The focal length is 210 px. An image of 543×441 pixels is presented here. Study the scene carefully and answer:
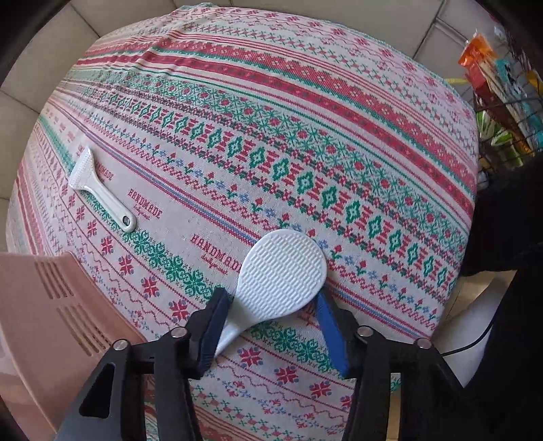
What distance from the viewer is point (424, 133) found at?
12.6 cm

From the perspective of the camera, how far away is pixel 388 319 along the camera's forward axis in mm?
119

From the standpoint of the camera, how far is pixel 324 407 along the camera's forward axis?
4.55 inches

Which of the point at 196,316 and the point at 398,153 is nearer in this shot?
the point at 196,316

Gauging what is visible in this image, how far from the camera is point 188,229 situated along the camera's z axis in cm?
13.0

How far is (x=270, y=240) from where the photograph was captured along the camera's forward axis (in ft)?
0.408

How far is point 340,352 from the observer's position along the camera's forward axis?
0.231 ft

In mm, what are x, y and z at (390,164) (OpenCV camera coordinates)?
(85, -53, 126)

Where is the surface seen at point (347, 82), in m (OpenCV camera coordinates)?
(0.063, -0.131, 0.132)

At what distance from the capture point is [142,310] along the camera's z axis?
12.8cm

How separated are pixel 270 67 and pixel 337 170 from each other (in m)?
0.113

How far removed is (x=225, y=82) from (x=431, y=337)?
0.270 meters

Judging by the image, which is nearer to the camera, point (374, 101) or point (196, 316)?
point (196, 316)

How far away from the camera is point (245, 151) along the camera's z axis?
0.432ft

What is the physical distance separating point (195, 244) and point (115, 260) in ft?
0.255

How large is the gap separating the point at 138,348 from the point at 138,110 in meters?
0.198

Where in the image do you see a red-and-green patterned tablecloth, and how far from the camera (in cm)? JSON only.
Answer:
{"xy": [305, 142], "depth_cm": 13.0}
